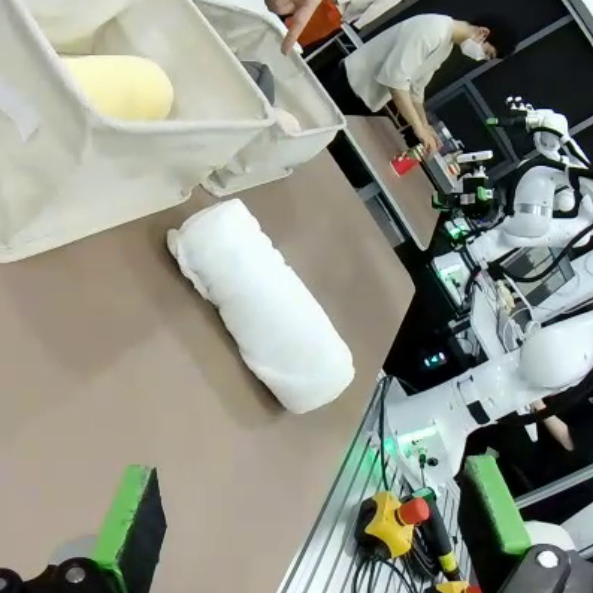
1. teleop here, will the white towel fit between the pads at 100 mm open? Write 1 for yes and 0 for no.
1
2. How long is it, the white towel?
203 mm.
